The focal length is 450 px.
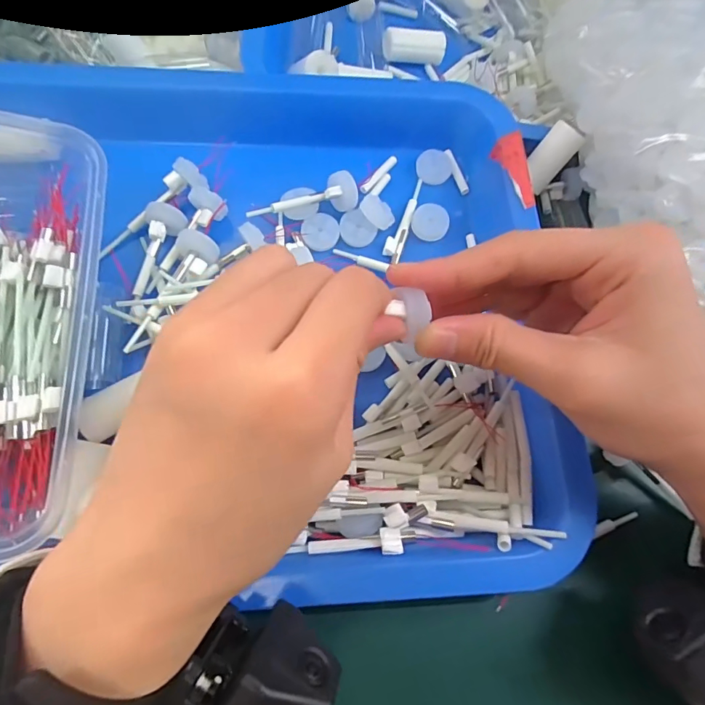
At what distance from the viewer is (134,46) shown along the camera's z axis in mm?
282

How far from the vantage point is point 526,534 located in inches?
7.35

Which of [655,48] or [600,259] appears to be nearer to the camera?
[600,259]

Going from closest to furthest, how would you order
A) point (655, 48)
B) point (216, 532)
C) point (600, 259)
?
point (216, 532) < point (600, 259) < point (655, 48)

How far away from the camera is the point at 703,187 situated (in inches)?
8.74

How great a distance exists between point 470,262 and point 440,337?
0.027 m

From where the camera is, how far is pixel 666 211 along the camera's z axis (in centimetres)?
23.3

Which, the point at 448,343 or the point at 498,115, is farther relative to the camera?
the point at 498,115

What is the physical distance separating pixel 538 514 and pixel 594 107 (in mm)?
230

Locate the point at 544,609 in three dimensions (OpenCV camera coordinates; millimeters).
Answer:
(86, 115, 203)

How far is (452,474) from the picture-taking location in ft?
0.676

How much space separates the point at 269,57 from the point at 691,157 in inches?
9.37

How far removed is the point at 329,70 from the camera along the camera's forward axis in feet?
0.853

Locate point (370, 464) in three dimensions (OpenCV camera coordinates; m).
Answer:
(0.008, 0.051, 0.207)

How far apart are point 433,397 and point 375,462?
45 mm

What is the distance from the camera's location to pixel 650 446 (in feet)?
0.480

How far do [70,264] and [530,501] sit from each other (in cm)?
22.2

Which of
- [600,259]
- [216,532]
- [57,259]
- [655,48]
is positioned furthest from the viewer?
[655,48]

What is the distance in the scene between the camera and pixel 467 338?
0.157m

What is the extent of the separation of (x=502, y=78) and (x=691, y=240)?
18.1 cm

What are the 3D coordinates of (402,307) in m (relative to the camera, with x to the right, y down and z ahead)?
(0.017, -0.015, 0.157)

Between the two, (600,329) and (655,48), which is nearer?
(600,329)

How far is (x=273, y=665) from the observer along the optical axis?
134mm
